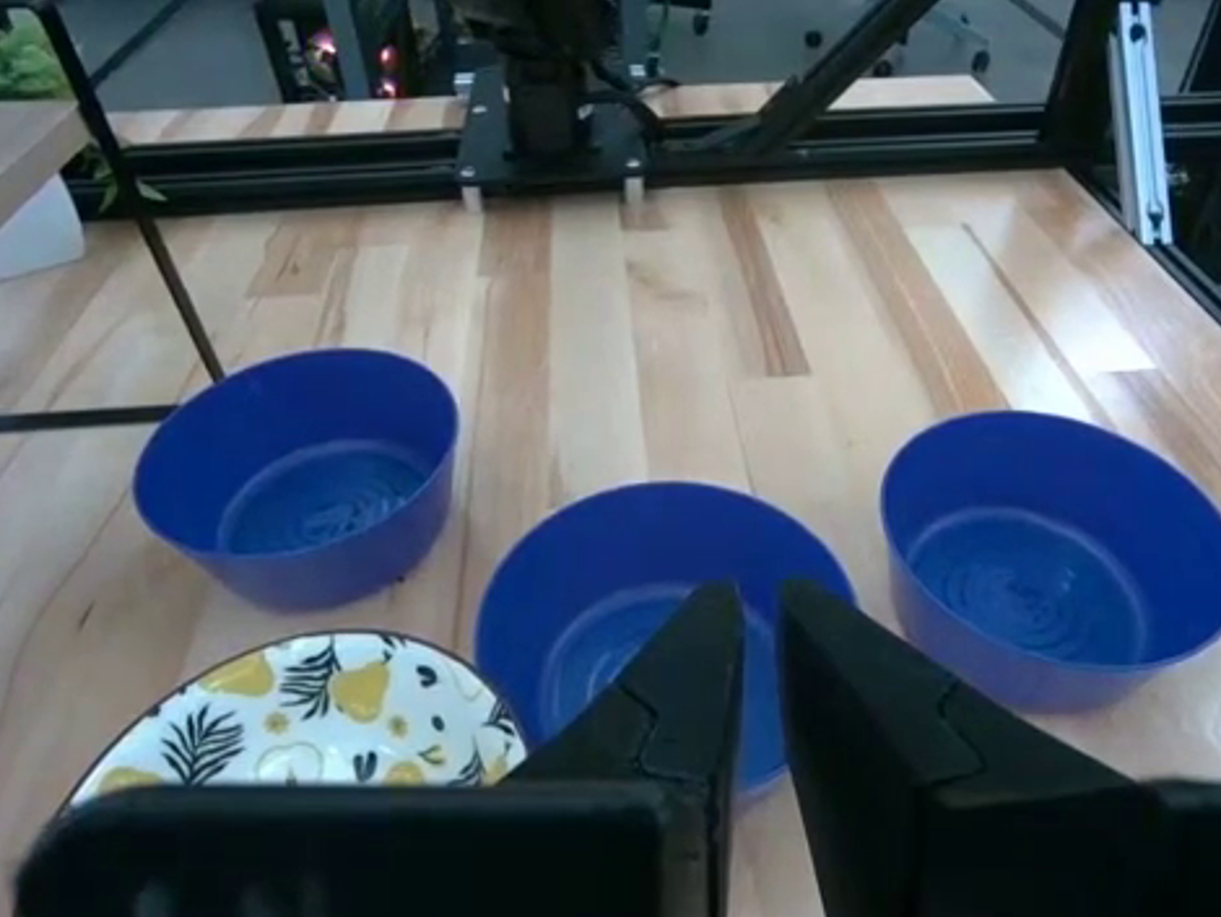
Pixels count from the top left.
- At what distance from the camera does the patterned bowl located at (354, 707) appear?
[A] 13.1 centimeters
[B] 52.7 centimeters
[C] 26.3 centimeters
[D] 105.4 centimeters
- C
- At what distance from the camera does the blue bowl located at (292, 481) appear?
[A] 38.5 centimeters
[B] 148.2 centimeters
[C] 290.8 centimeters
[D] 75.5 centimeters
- A
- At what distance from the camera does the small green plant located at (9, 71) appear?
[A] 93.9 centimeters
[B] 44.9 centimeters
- B
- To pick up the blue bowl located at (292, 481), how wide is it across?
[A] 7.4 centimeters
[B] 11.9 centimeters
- B
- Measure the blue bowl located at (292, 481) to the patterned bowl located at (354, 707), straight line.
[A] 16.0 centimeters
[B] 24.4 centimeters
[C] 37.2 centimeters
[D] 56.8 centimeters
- A
